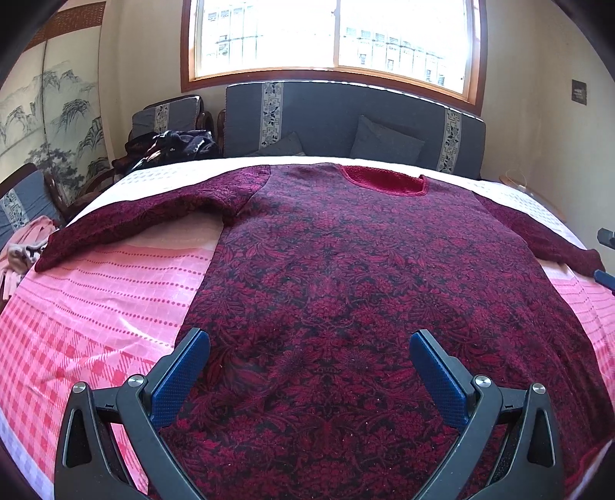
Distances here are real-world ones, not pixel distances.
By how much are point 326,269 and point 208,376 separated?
12.5 cm

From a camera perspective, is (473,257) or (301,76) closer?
(473,257)

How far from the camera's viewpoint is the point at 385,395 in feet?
0.393

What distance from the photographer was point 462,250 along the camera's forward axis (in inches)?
9.23

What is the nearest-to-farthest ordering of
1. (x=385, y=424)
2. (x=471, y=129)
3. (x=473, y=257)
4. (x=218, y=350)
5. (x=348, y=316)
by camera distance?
1. (x=385, y=424)
2. (x=218, y=350)
3. (x=348, y=316)
4. (x=473, y=257)
5. (x=471, y=129)

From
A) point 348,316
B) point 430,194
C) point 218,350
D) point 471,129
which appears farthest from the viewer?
point 471,129

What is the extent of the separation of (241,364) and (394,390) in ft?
0.311

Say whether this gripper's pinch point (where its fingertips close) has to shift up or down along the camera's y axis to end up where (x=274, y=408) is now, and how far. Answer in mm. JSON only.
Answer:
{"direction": "down", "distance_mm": 49}

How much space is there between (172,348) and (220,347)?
0.048 m

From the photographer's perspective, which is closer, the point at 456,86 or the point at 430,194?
the point at 430,194

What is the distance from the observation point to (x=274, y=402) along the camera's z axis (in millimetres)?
119

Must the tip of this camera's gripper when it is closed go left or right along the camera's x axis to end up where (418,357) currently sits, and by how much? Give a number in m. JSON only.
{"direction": "right", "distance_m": 0.053}

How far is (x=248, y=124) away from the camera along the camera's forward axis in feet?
3.688

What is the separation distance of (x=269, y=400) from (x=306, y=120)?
1285 millimetres

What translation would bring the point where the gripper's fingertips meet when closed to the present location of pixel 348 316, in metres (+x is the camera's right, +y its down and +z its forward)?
(0.028, 0.004, 0.033)

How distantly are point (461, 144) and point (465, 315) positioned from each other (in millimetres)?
1419

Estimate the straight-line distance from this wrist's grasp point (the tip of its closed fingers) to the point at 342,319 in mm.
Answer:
39

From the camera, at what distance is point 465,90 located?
42.38 inches

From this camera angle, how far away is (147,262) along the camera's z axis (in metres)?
0.222

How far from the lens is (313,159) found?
502 millimetres

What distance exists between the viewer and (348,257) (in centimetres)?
21.2

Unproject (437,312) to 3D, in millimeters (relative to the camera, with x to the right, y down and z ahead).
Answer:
(99, 39, 161)

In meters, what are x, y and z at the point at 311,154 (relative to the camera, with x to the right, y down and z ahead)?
(0.019, -0.577, 1.195)

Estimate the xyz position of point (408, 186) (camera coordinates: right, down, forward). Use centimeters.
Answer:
(17.8, -13.3, 38.4)

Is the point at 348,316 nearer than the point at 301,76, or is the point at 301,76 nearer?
the point at 348,316

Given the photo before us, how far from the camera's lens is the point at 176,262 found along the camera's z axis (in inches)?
8.65

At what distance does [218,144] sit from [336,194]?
1.171 metres
